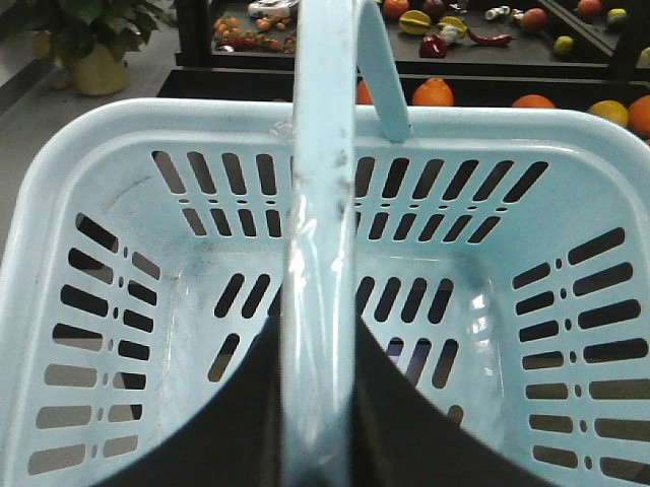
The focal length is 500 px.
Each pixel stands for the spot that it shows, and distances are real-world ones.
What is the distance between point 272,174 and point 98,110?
0.088 metres

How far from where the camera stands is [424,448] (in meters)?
0.067

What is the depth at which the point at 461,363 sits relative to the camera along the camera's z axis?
0.315 m

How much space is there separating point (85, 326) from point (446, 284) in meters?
0.220

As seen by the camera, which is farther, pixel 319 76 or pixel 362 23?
pixel 362 23

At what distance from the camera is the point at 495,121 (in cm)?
21.7

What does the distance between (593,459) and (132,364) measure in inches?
9.27

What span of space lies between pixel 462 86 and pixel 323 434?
122.5cm

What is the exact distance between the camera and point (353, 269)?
0.098 meters

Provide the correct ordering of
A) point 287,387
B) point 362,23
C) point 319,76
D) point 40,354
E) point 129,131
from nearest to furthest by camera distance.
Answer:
point 287,387 < point 319,76 < point 362,23 < point 40,354 < point 129,131

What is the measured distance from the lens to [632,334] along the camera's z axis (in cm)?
21.7

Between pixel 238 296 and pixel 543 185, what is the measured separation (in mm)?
196

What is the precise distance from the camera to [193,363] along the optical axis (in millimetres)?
315

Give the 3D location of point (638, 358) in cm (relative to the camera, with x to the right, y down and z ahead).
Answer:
(13.9, 5.8, 21.5)

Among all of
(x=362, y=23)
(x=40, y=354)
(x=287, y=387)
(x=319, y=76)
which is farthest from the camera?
(x=40, y=354)

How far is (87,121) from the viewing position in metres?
0.216

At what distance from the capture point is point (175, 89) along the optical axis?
3.801 feet

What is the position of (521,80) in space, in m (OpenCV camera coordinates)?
(0.496, -0.338, 1.200)

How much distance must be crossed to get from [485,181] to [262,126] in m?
0.129

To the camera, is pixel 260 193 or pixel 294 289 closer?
pixel 294 289

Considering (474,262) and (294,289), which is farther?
(474,262)

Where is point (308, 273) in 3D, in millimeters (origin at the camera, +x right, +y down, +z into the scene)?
(-1, 10, 95)

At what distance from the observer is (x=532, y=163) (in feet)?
0.778
